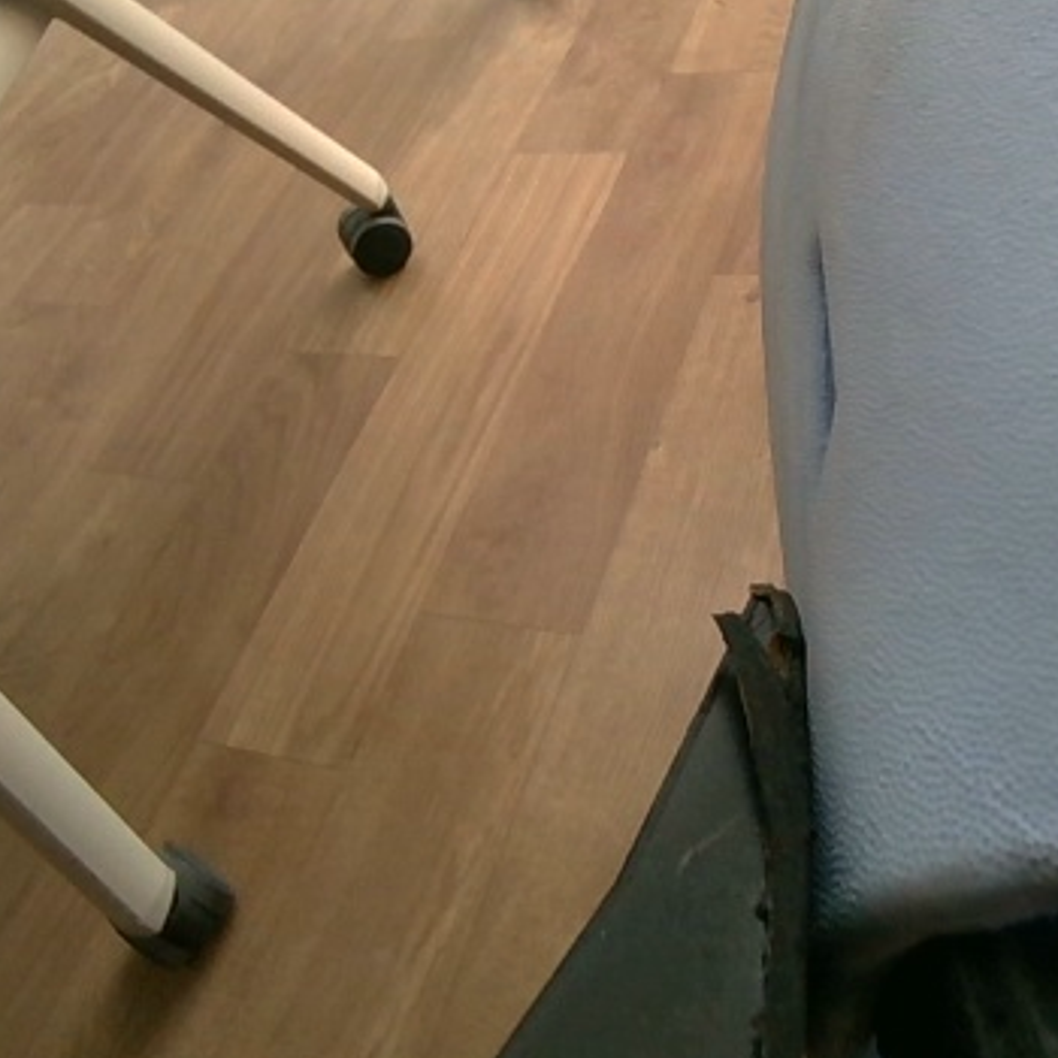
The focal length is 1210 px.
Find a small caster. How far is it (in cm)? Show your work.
Location: (379, 240)
Opposite edges: (362, 210), (395, 274)
Size in pixels = √((395 - 362)² + (274 - 210)²) = 72 px
Real size ≈ 5.6 cm
Depth = focal length · real size / size in pixels = 1210 · 5.6 / 72 = 94.1 cm
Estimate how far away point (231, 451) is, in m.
0.870
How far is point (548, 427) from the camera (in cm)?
80.2
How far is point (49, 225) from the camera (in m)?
1.165
